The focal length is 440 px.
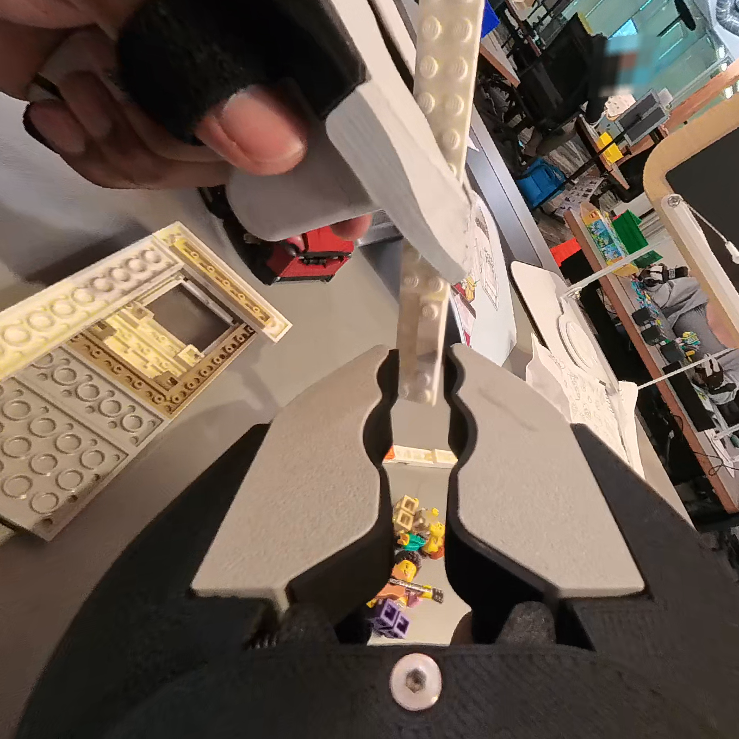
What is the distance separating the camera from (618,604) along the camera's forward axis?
0.185 feet

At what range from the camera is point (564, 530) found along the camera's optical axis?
0.221 feet

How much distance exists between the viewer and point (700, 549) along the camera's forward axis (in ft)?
0.201

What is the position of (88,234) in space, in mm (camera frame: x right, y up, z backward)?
(-108, 53, -193)

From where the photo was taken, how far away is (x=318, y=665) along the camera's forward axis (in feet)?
0.170

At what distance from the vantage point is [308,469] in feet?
0.280

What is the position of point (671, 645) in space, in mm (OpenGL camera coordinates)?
(40, -36, -51)

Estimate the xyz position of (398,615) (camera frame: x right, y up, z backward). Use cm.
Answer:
(1.5, -10.2, -17.8)

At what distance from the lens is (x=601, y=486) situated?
2.92 inches

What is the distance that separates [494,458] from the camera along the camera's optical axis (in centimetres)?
8.3

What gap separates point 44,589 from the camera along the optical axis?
13.4cm

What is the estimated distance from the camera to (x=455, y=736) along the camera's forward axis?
0.044m

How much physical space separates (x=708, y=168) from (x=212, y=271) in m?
0.519

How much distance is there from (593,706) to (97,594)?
67 mm

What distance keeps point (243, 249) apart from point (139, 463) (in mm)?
122
